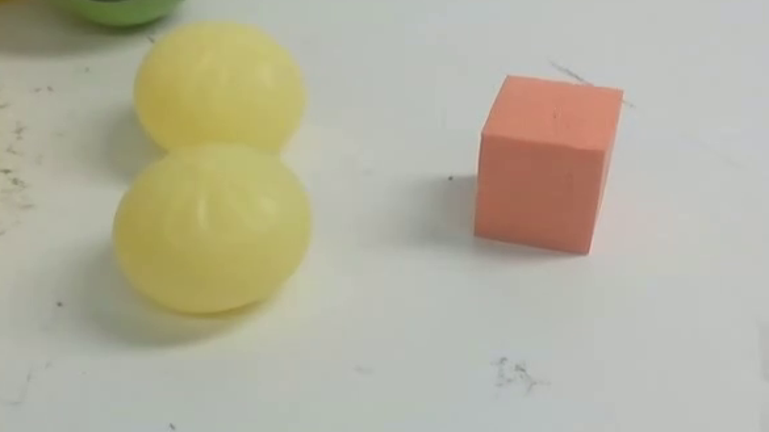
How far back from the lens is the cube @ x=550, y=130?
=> It's roughly 336mm from the lens.
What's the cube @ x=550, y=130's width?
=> Something like 36mm.
